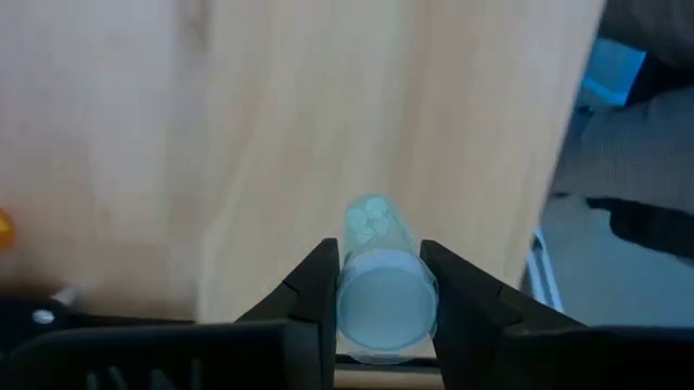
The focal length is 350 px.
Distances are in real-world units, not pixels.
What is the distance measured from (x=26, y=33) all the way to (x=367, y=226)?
222mm

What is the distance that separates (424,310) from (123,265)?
231 millimetres

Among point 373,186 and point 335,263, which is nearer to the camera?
point 335,263

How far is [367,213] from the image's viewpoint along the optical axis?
0.141m

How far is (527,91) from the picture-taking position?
19.6cm

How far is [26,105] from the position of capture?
0.671ft

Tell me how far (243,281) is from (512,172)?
6.80 inches

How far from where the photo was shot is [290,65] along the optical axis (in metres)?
0.177

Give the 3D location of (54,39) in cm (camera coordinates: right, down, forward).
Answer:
(-16.8, -9.0, 19.7)

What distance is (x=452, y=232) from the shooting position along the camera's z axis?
21.6 cm

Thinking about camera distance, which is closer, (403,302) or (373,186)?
(403,302)

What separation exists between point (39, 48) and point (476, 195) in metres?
0.267

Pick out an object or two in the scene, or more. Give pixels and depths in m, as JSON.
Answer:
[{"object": "pale green bottle", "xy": [371, 221], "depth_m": 0.138}]

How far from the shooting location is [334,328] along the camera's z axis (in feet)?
0.261

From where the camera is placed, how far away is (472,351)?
0.066 m

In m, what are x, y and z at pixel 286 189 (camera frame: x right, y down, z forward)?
(-0.035, -0.005, 0.195)

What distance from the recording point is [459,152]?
0.202 metres

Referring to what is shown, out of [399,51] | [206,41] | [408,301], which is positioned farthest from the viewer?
[206,41]
